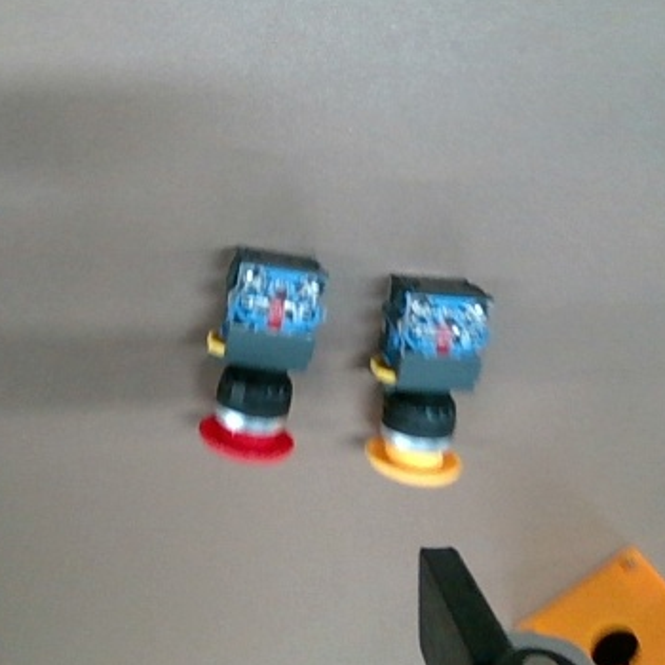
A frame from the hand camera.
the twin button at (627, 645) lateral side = right
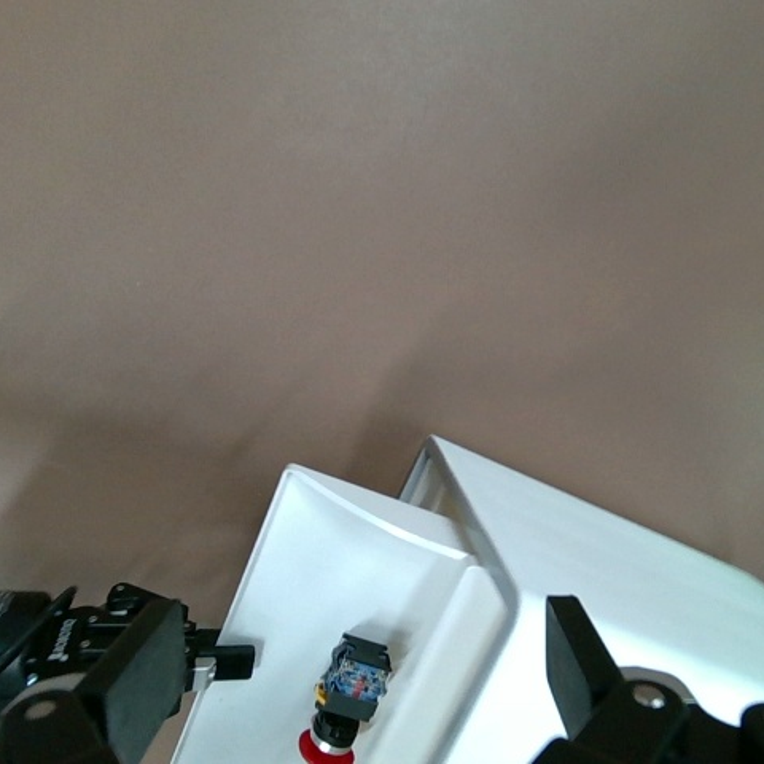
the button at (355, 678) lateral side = left
